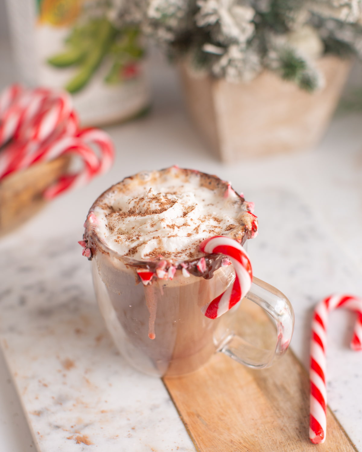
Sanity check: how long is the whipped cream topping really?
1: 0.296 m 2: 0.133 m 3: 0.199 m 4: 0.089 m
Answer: 4
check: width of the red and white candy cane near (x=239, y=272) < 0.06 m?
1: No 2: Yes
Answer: 2
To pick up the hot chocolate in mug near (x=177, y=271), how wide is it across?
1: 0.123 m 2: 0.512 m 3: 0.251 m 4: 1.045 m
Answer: 1
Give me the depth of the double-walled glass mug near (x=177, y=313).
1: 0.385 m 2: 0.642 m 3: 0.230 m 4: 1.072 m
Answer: 1
